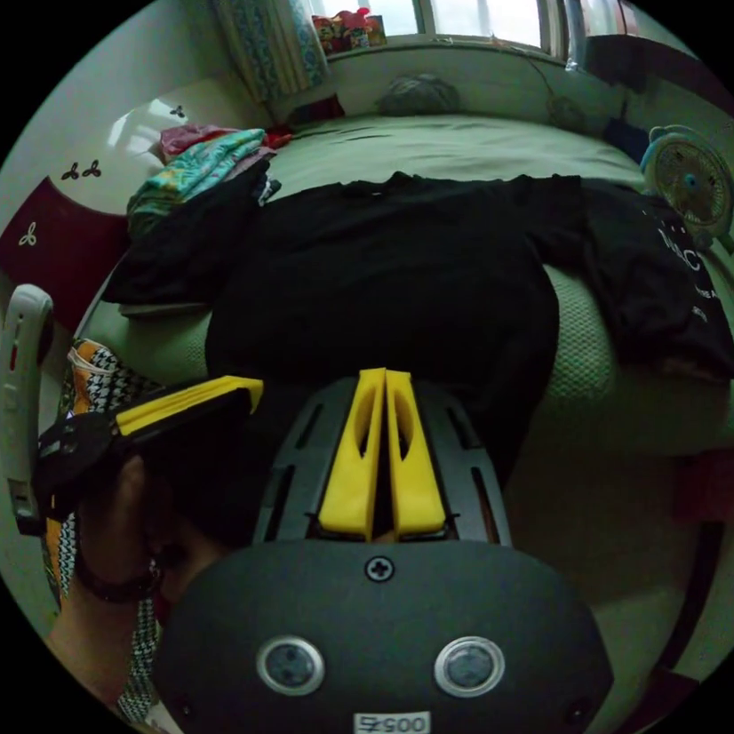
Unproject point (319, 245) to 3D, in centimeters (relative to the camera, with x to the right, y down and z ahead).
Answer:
(-8.7, -21.5, 41.2)

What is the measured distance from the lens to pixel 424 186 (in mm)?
425

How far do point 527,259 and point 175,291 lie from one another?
622mm

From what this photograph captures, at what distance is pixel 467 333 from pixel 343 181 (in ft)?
1.72

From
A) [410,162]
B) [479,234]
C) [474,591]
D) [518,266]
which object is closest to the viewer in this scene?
[474,591]

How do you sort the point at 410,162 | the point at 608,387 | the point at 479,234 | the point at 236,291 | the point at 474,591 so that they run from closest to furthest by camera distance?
the point at 474,591
the point at 608,387
the point at 479,234
the point at 236,291
the point at 410,162

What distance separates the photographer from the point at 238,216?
46.9 cm

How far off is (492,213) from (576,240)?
5.87 inches

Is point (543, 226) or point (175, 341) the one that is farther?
point (175, 341)

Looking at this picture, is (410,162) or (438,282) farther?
(410,162)

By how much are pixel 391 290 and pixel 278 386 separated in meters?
0.20

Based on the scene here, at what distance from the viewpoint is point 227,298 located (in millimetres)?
426

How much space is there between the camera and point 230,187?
0.50 meters

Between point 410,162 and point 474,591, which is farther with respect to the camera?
point 410,162

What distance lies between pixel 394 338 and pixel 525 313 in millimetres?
167

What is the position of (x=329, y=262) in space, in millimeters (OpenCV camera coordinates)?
(-63, -169, 385)

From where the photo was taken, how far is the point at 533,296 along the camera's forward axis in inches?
10.56

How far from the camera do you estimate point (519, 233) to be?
0.32 metres

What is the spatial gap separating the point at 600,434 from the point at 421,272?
324 mm

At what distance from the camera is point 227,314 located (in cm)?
40.8

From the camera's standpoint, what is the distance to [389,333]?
305mm

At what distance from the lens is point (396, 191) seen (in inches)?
16.92

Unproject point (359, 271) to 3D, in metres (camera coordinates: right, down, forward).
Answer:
(-0.013, -0.143, 0.359)
